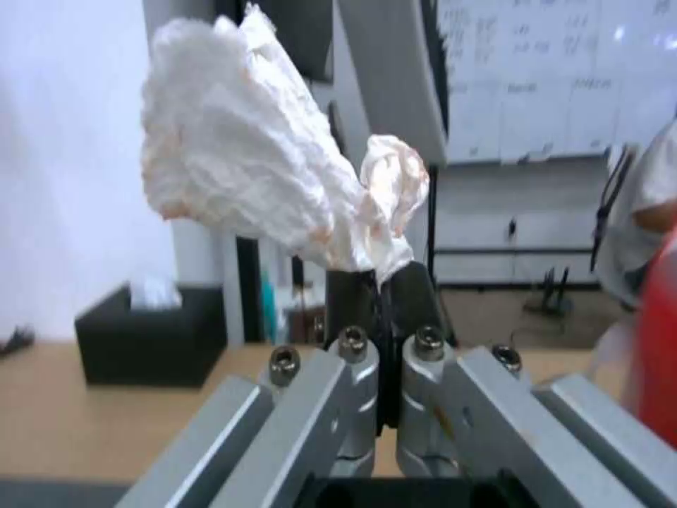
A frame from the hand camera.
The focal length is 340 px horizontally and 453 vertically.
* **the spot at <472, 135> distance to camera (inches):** 102.5
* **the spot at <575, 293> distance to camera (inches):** 111.0
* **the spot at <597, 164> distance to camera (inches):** 104.0
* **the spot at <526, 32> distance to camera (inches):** 95.6
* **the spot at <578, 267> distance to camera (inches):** 109.0
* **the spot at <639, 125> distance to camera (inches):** 98.7
